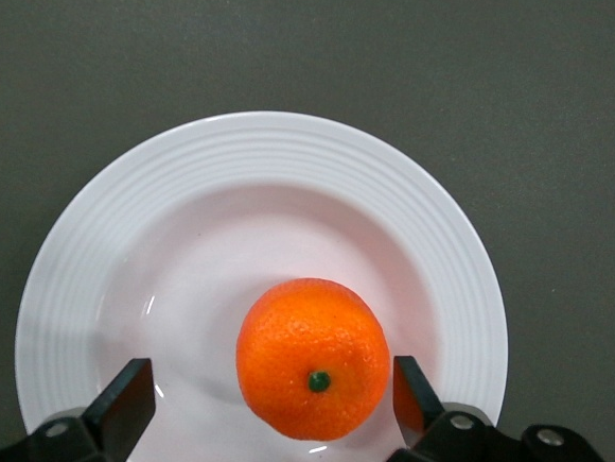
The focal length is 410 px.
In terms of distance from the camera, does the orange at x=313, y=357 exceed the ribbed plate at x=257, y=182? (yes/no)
no

